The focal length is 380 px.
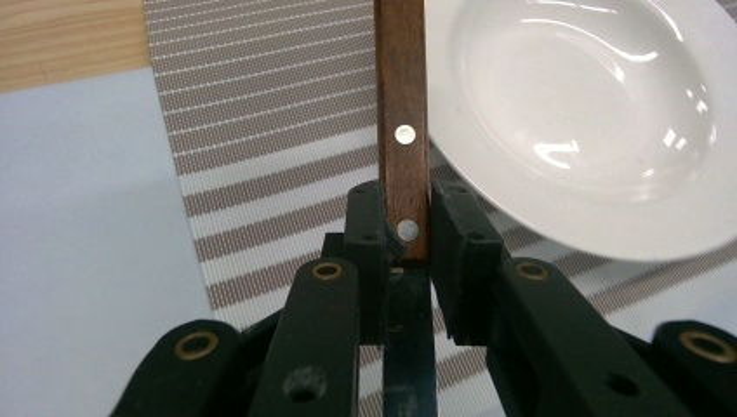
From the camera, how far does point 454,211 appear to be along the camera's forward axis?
0.281 ft

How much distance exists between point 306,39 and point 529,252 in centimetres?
17.8

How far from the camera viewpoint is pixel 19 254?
16.7 centimetres

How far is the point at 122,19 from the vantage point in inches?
9.41

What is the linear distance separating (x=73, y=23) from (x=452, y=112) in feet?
0.791

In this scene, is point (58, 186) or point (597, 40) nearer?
point (58, 186)

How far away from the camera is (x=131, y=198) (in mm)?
181

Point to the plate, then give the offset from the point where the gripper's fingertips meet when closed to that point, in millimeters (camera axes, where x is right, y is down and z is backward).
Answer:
[591, 112], offset (124, -60, -114)

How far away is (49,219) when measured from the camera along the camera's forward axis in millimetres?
174

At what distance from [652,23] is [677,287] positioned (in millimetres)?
161

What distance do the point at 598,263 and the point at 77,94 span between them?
0.291 m

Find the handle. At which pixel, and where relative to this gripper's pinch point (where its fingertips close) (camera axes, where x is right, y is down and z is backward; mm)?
(402,131), offset (-1, -23, 10)

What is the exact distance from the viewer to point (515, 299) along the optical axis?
6.4 cm

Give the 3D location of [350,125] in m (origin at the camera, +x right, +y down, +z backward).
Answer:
(-0.010, -0.046, -0.210)

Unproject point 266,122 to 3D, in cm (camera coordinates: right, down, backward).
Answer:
(-5.5, -4.7, -20.5)

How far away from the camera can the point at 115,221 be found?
17.7 cm

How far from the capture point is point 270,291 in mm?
174

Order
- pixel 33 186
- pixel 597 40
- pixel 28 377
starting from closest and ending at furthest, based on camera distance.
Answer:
pixel 28 377, pixel 33 186, pixel 597 40

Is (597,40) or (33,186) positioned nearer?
(33,186)
